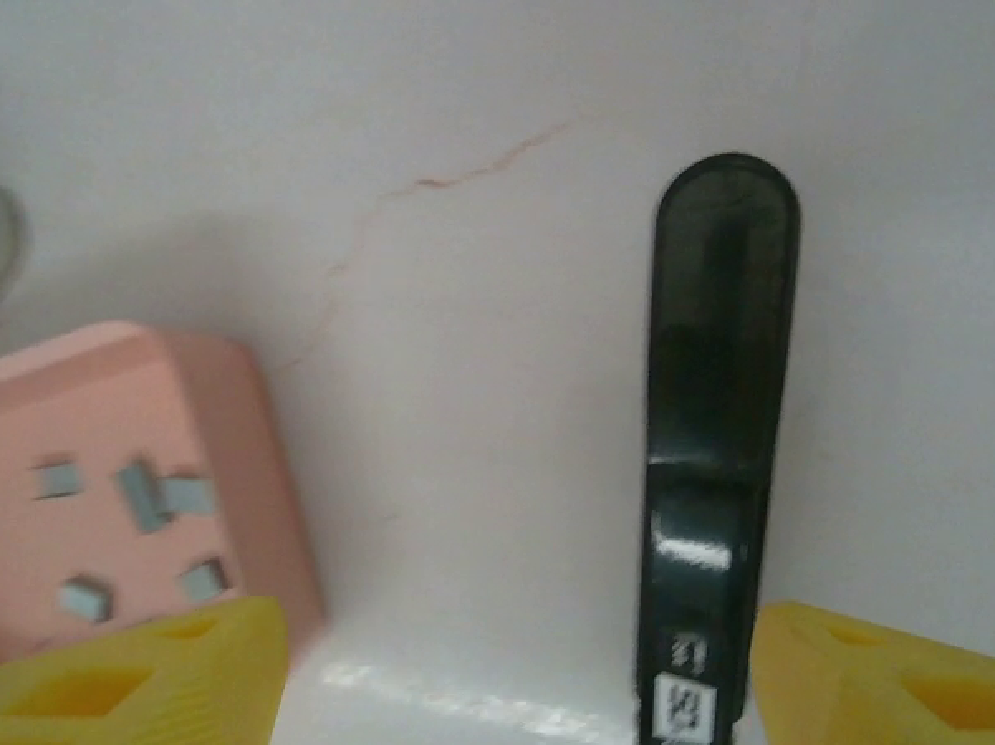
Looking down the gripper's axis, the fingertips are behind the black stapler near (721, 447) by 4.7 cm.
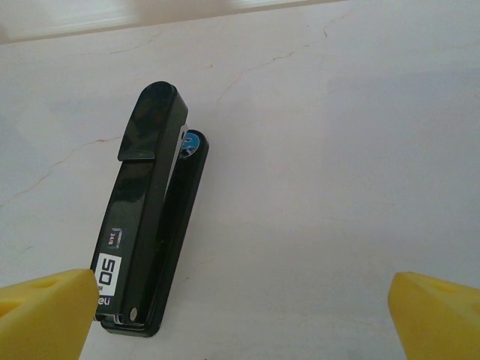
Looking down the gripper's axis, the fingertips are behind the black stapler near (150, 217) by 6.5 cm.
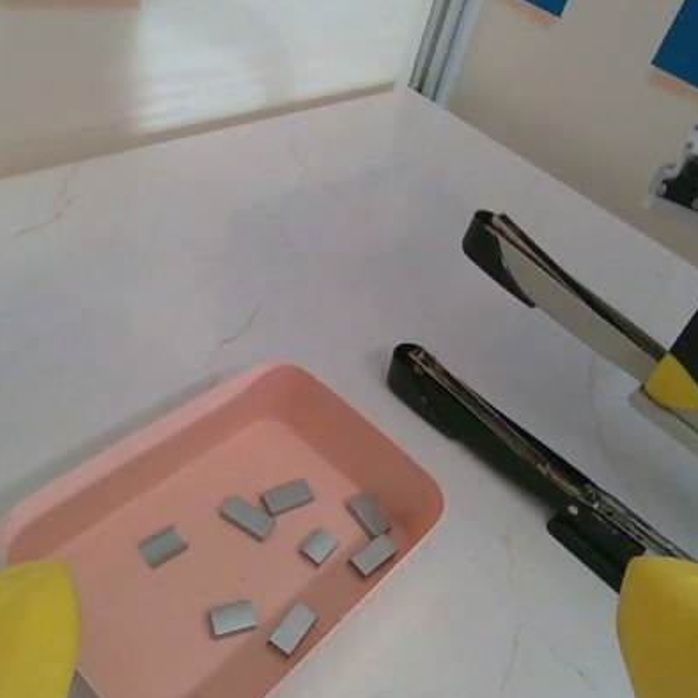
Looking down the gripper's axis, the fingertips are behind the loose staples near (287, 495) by 23.2 cm.
